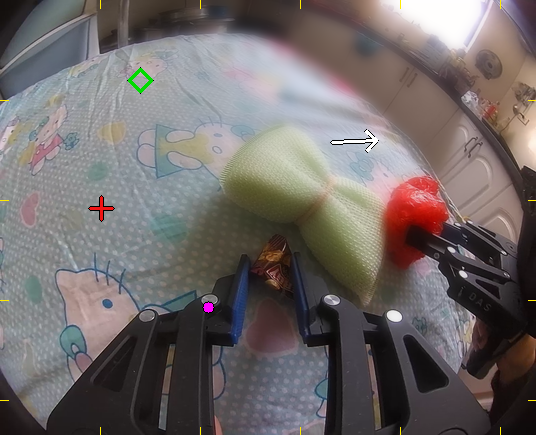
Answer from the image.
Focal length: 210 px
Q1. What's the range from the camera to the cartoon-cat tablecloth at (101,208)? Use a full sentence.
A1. The image puts the cartoon-cat tablecloth at (101,208) at a depth of 4.4 in.

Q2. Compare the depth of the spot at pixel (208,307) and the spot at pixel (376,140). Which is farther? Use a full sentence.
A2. Between the spot at pixel (208,307) and the spot at pixel (376,140), the object deeper in the scene is the spot at pixel (376,140).

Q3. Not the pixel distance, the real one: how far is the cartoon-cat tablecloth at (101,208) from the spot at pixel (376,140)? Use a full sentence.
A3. From the cartoon-cat tablecloth at (101,208) to the spot at pixel (376,140) it is 12.5 in.

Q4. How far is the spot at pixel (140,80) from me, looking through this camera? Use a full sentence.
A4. The distance from the camera to the spot at pixel (140,80) is 7.6 in.

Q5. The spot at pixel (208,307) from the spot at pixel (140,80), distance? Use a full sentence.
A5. The direct distance between the spot at pixel (208,307) and the spot at pixel (140,80) works out to 11.2 in.

